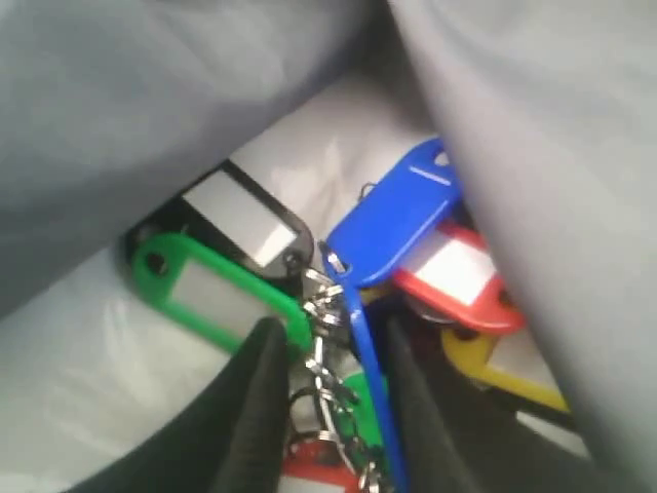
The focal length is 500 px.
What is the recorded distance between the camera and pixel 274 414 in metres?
0.08

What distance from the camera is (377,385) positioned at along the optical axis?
9.0cm

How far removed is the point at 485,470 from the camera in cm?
6.1

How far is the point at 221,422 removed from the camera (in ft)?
0.24

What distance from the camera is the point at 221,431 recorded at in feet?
0.24

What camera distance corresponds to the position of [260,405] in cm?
8.3

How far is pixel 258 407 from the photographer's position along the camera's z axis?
8.2 centimetres

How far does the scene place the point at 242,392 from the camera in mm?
83

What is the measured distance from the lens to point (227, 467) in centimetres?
6.5
